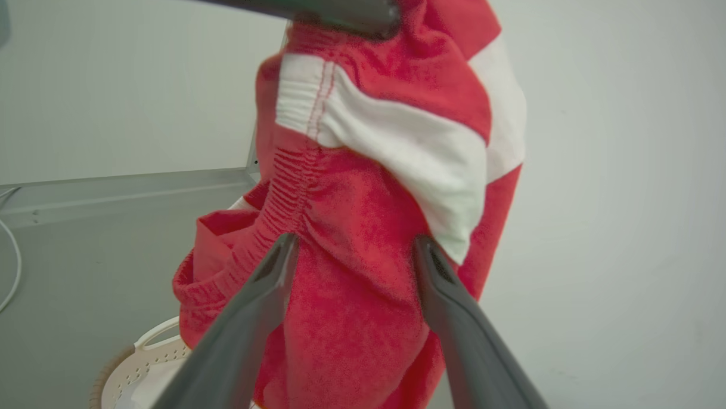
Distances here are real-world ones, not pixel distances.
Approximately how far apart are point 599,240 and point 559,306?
15.1 cm

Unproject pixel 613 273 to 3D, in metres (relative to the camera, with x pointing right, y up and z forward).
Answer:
(0.436, -0.119, 0.492)

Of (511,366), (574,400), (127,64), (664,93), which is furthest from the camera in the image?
(574,400)

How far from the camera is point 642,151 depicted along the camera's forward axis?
1.488ft

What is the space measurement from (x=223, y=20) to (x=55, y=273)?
0.510 meters

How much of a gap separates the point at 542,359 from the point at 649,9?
64.3 centimetres

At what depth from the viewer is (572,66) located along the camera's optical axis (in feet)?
1.672

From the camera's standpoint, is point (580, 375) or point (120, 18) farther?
point (580, 375)

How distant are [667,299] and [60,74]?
1.015 m

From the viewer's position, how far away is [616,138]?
0.476m

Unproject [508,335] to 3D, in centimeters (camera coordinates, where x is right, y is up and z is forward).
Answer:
(32.4, -29.2, 63.1)

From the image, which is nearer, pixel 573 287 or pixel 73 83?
pixel 73 83

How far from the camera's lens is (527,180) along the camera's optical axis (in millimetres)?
577

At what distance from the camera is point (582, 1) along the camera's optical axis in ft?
1.598

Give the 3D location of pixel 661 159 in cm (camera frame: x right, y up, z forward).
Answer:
(46.1, 7.1, 43.7)

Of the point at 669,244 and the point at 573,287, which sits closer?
the point at 669,244

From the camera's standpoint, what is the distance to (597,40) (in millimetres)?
480

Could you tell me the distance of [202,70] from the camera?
0.579 meters

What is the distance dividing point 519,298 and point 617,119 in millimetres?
374

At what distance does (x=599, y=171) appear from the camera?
49.7 centimetres

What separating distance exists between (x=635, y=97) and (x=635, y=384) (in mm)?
491

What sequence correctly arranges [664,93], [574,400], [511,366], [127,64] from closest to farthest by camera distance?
1. [511,366]
2. [664,93]
3. [127,64]
4. [574,400]

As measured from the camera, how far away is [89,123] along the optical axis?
18.97 inches
